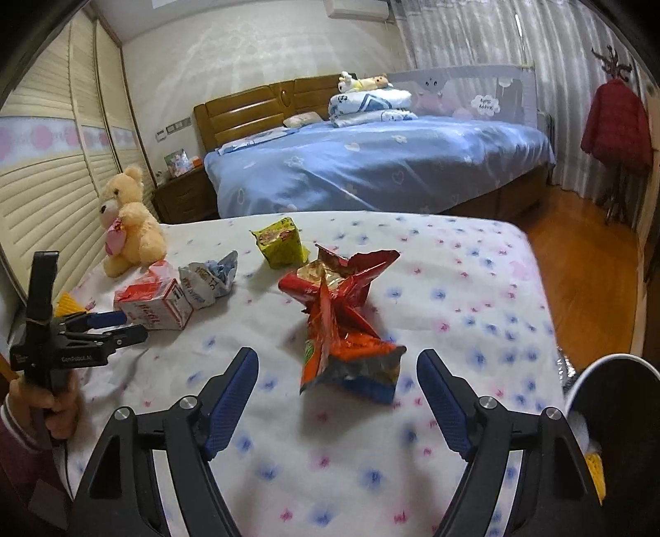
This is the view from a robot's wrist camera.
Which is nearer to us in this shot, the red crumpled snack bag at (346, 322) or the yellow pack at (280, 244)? the red crumpled snack bag
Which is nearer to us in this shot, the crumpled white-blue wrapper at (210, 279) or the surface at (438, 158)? the crumpled white-blue wrapper at (210, 279)
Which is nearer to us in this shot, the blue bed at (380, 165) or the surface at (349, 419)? the surface at (349, 419)
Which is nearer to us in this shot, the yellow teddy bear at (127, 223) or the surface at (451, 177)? the yellow teddy bear at (127, 223)
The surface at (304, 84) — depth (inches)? 74.7 inches
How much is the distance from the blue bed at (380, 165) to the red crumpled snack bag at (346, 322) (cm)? 48.7 centimetres
